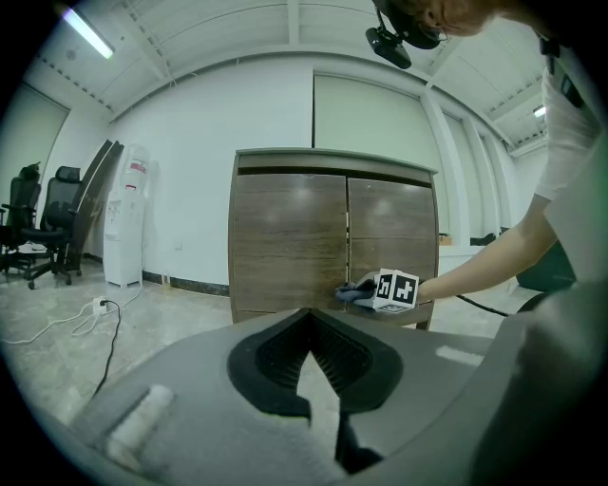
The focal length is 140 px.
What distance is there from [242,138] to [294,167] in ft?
3.01

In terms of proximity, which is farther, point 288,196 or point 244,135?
point 244,135

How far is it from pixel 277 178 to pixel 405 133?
1.66m

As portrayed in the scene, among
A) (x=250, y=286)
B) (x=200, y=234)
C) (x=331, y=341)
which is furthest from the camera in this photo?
(x=200, y=234)

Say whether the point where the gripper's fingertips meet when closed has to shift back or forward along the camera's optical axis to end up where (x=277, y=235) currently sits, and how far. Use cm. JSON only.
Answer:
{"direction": "forward", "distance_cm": 31.2}

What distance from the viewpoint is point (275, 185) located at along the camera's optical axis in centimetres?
42.2

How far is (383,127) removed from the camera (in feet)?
3.71

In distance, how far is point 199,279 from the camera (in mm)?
940

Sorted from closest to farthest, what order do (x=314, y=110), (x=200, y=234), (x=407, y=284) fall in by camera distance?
(x=407, y=284)
(x=200, y=234)
(x=314, y=110)

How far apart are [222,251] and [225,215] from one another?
25.4 cm

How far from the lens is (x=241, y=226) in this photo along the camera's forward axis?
417 millimetres

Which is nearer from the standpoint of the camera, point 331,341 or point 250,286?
point 331,341

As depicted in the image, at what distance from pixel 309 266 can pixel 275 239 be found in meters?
0.13

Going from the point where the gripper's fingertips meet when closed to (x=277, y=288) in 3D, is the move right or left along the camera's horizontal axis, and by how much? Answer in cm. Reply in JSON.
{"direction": "left", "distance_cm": 8.8}

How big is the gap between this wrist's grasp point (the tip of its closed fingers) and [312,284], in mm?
326

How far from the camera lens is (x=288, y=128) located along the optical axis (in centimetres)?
97.0

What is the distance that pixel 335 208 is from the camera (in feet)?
1.40

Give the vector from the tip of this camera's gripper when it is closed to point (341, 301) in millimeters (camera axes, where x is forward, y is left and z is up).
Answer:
(282, -102, -129)

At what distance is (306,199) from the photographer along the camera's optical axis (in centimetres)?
42.5

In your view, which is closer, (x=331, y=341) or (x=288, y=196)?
(x=331, y=341)

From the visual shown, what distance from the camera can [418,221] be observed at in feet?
1.40

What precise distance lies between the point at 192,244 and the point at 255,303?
893 mm

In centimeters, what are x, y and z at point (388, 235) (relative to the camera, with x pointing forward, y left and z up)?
(42.7, -27.4, 1.1)

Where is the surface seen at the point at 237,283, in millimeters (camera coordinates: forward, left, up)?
(415, 207, -139)

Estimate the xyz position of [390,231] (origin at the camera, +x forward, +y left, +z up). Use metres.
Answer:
(0.427, -0.285, 0.027)

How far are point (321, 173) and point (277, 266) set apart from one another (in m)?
0.32

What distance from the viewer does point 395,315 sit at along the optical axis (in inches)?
16.45
